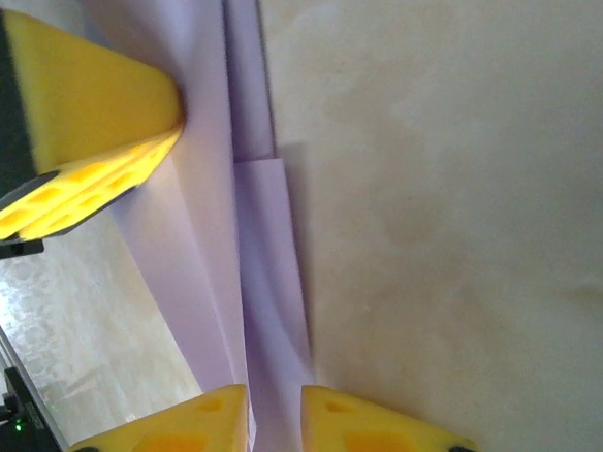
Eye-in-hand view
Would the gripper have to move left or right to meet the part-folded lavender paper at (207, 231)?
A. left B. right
A

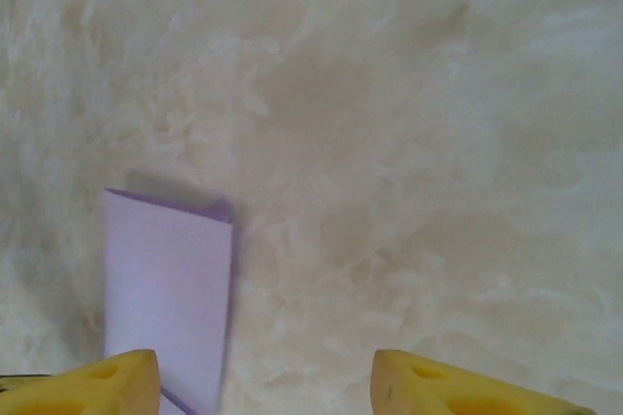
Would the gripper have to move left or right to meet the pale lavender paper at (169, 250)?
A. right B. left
B

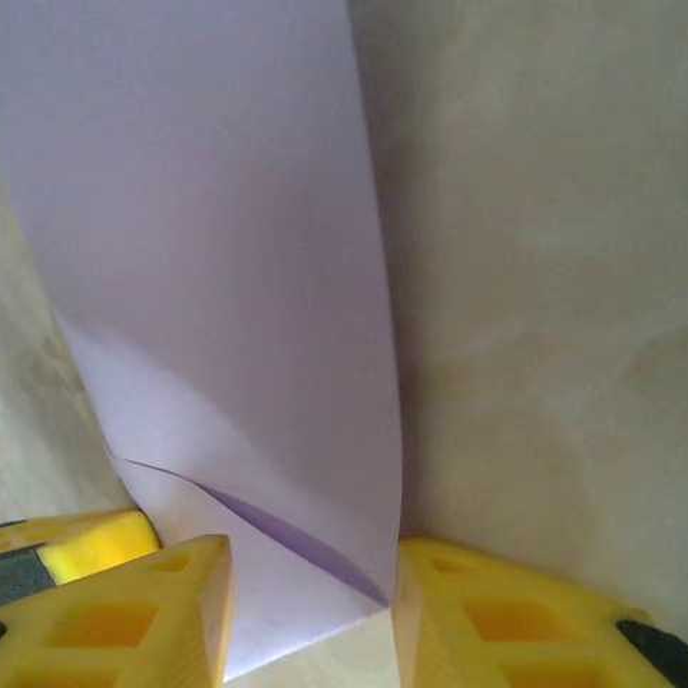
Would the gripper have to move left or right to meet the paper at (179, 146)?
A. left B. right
A

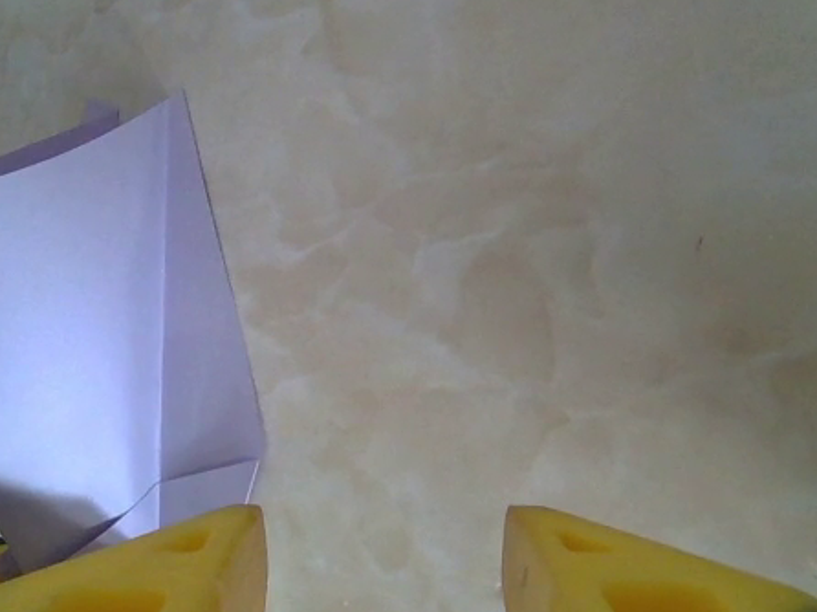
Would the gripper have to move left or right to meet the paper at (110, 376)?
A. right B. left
B

